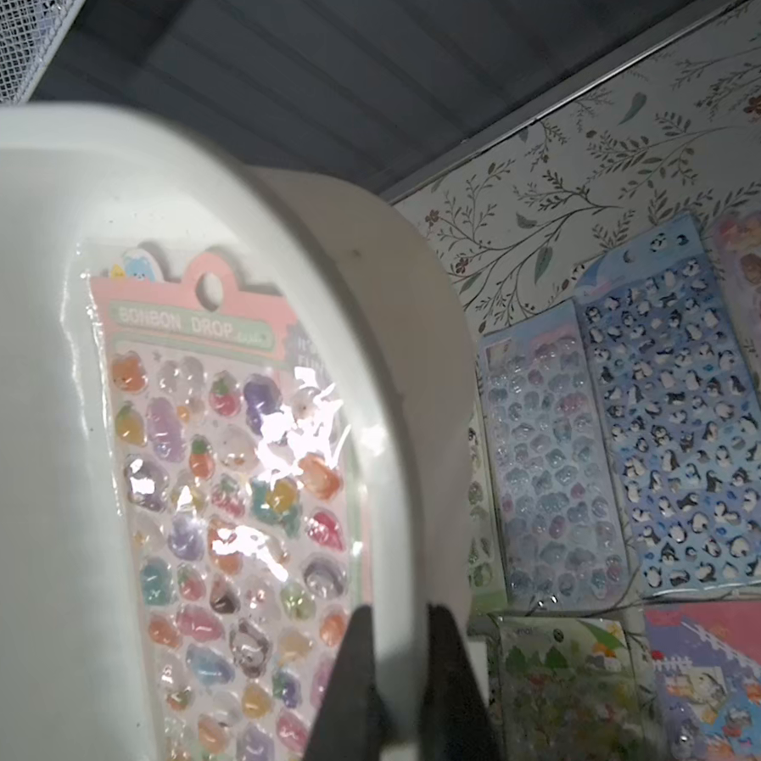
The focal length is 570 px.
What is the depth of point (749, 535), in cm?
32.2
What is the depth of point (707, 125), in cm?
40.8
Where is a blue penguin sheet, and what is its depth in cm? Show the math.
Pixel: (703, 492)
Edges: (607, 444), (754, 392)
Apparent span = √((754 − 607)² + (444 − 392)²) = 156 px
Real span ≈ 9.5 cm
Distance from the camera = focal length × real span ÷ apparent span = 570 × 9.5 ÷ 156 = 34.7 cm
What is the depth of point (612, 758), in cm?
34.1
